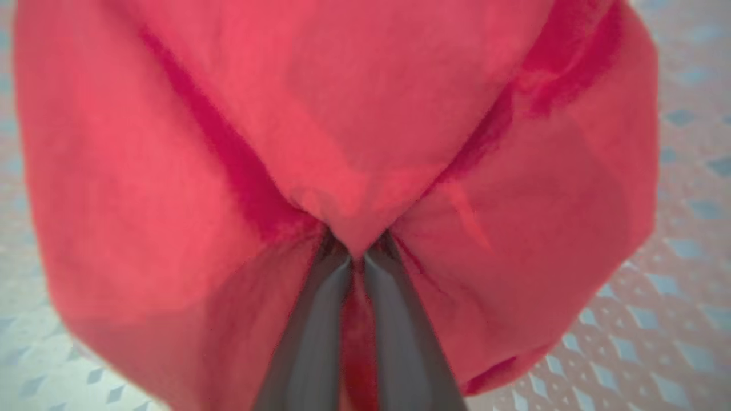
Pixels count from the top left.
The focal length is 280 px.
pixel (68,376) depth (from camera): 9.7 centimetres
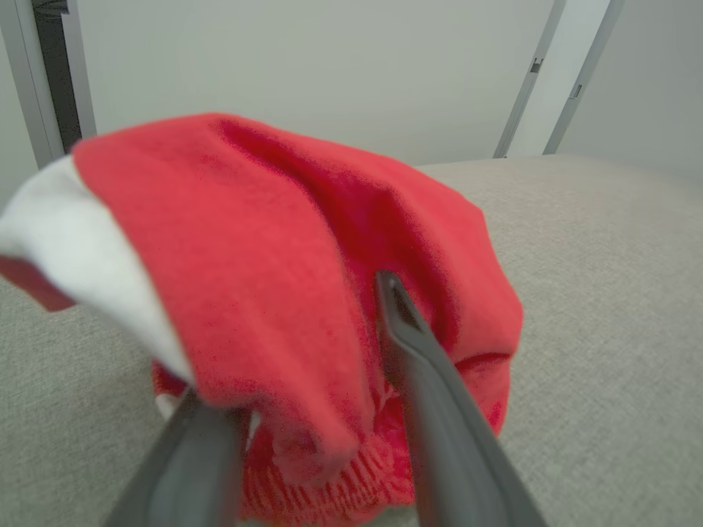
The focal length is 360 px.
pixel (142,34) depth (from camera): 42.3 centimetres
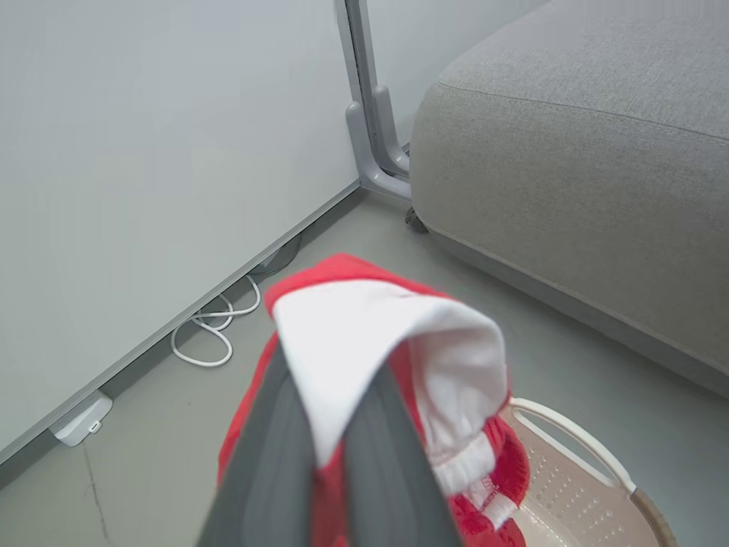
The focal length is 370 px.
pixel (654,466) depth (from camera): 45.0 centimetres
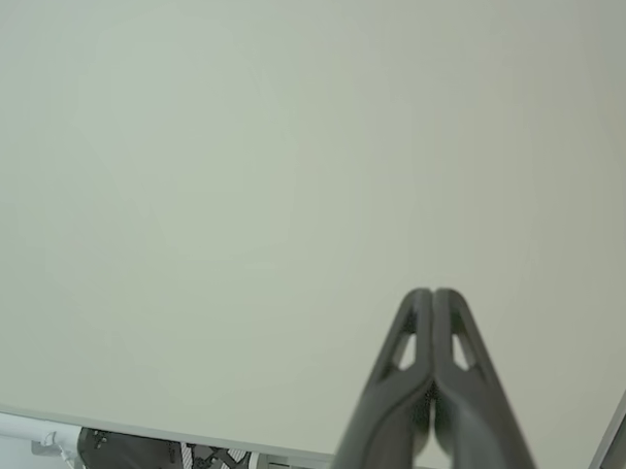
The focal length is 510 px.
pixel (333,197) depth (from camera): 75.7 centimetres
